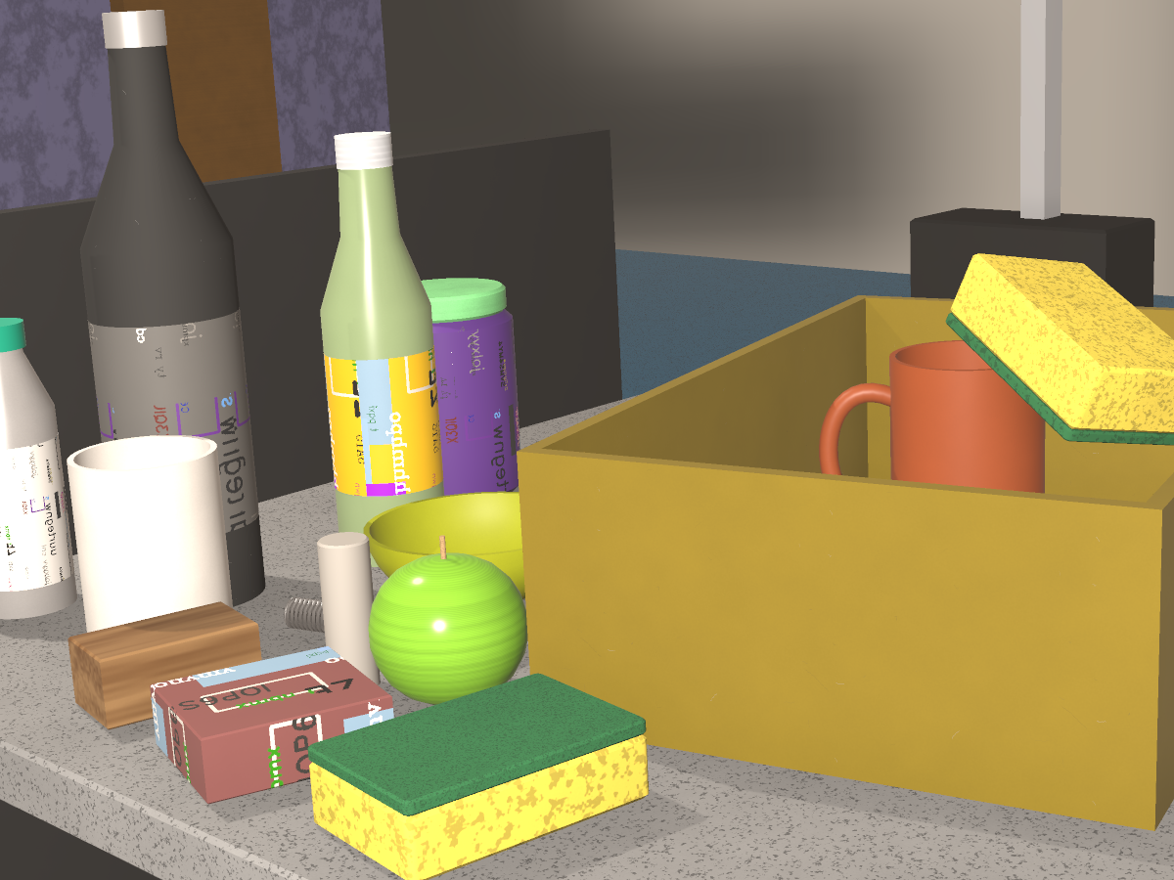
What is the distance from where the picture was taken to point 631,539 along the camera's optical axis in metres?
0.768

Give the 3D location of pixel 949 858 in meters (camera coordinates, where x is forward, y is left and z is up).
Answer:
(0.676, -0.128, -0.147)

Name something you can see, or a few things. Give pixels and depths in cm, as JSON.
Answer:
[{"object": "cylinder", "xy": [347, 597], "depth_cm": 84.7}, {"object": "sponge", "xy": [477, 774], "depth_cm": 68.6}]

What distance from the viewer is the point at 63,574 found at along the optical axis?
998 mm

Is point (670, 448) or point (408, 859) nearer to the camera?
point (408, 859)

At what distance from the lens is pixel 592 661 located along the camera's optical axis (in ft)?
2.596

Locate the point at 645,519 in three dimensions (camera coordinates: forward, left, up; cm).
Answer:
(76.3, -2.3, -3.2)

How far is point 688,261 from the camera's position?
267.65 inches

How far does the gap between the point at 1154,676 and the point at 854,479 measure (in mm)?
128

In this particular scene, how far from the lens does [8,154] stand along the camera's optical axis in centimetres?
481.8

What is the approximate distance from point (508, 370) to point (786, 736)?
445 millimetres

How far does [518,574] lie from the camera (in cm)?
93.7

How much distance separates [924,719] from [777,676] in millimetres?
61

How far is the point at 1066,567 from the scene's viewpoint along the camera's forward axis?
681 mm

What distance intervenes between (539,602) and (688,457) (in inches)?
5.65

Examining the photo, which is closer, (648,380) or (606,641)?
(606,641)

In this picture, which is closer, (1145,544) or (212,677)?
(1145,544)

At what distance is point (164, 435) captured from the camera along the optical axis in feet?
3.072
